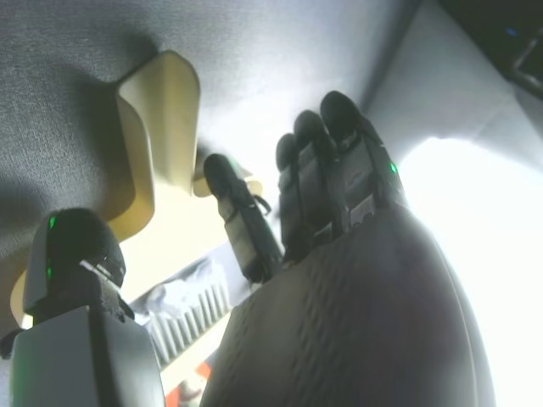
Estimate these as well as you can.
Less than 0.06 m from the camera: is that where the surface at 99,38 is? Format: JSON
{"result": false}
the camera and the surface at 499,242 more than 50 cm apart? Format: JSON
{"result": false}
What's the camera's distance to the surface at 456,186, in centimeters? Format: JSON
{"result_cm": 34.7}
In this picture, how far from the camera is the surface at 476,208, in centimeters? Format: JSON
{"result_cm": 34.6}
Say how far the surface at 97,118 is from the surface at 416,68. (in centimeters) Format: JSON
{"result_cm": 32.0}
